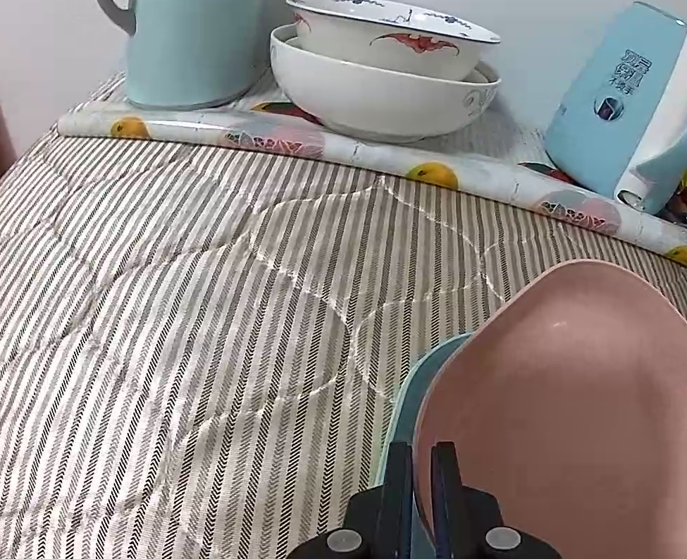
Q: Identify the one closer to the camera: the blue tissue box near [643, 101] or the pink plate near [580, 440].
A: pink plate
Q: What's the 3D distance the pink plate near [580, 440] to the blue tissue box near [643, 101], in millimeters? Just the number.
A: 307
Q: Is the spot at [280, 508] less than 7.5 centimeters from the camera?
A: no
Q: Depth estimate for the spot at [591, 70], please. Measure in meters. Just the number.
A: 0.326
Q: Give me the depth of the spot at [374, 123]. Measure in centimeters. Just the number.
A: 30.1
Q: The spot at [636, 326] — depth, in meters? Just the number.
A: 0.150
